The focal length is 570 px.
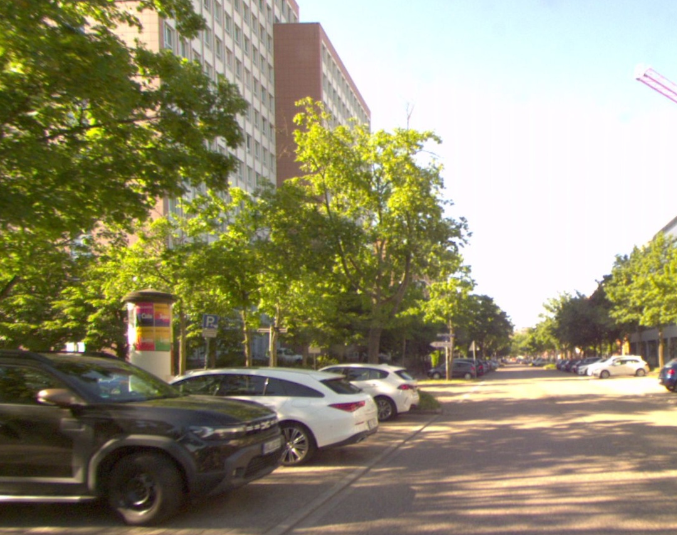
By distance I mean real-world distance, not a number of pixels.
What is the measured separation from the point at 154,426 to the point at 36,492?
114 cm

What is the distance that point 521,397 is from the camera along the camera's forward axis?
21.8 metres

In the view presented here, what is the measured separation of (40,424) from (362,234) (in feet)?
41.9

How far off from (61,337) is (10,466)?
43.7 meters

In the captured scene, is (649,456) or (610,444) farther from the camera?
(610,444)

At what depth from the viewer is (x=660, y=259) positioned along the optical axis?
40.9 meters

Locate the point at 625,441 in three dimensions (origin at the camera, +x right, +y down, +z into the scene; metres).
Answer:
(5.33, 3.18, 9.43)

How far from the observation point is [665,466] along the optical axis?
703 cm

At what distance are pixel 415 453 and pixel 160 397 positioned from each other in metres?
4.71

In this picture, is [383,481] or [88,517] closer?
[88,517]

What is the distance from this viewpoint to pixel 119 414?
6.50 m

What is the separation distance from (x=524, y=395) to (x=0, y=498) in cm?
1975

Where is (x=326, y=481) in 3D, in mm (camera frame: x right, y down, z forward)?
(-126, 2954, 8033)

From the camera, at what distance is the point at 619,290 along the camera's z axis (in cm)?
4159

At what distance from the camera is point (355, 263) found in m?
20.8

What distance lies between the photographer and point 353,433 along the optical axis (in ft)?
27.8

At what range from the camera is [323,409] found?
865cm

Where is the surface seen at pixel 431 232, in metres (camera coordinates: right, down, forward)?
(2.89, -1.09, 17.35)

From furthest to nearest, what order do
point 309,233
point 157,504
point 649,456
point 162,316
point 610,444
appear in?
1. point 162,316
2. point 309,233
3. point 610,444
4. point 649,456
5. point 157,504

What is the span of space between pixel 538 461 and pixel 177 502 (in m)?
5.20

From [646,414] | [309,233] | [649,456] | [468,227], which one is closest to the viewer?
[649,456]

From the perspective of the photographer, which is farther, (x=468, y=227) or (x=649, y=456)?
(x=468, y=227)

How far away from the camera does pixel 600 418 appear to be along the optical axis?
1322cm
